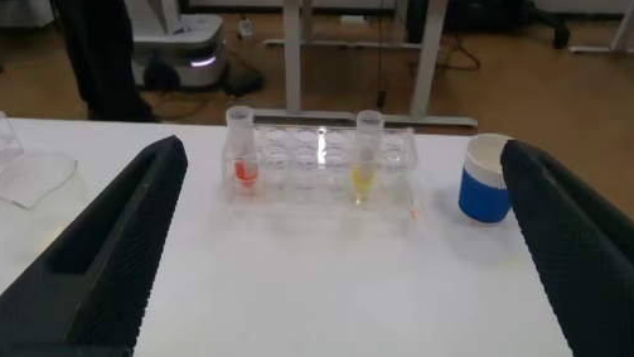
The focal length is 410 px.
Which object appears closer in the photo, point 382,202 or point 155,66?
point 382,202

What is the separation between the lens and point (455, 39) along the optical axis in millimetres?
2874

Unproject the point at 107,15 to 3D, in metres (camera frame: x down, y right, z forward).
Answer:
(-0.613, -0.789, 1.511)

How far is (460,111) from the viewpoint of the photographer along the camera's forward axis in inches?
82.90

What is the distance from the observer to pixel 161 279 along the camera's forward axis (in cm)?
44.1

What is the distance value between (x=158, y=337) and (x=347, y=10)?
329.3 centimetres

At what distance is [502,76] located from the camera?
95.74 inches

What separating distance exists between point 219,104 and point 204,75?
18.9 cm

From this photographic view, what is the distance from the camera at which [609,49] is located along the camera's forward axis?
2.655 meters

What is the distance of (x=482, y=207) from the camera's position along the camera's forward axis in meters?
0.482

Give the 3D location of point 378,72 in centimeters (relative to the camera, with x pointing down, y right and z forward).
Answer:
(-63.7, 37.0, 245.2)

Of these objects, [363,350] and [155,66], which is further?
[155,66]

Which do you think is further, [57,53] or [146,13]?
[57,53]

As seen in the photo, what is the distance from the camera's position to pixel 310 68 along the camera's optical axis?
2.472 meters

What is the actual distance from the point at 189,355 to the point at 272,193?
0.221 m

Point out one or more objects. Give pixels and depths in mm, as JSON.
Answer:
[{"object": "yellow tube", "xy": [363, 172], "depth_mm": 498}]

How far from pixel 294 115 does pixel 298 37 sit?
39.0cm

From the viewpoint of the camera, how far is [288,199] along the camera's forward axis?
1.757 ft
